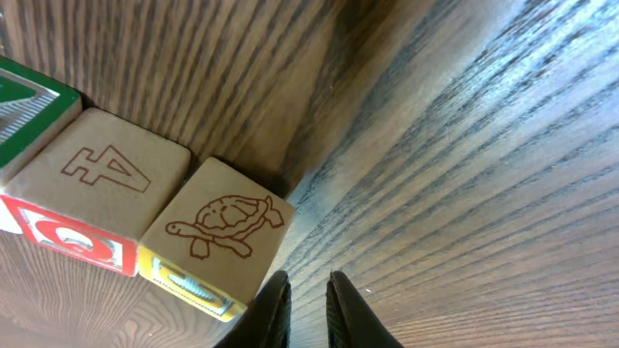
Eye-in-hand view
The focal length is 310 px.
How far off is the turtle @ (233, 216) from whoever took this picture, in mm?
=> ~81 millimetres
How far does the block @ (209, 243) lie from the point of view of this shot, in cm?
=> ~7.5 centimetres
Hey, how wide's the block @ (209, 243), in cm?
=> ~2.9 centimetres
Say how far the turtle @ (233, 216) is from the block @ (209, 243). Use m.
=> ~0.009 metres
